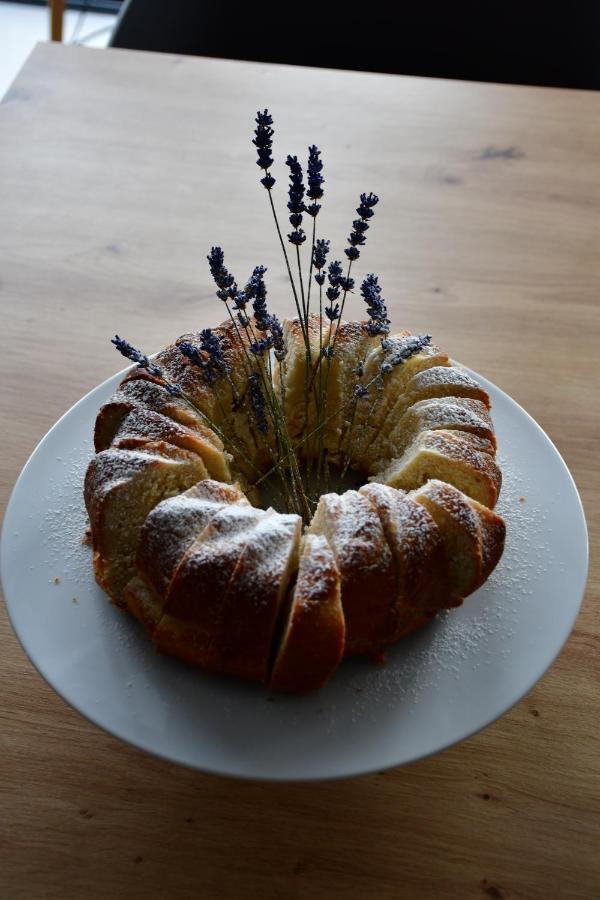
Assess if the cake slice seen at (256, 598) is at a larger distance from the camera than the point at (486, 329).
no
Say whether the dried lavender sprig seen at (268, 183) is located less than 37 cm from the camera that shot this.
no
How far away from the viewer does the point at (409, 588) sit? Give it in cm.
I'd say 66.4 cm.
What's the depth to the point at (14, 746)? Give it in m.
Close to 0.694 m.
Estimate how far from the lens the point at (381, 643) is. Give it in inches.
It's roughly 26.5 in from the lens.
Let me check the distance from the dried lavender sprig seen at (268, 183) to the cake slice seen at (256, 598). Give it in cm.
Straight line: 24.0 cm.
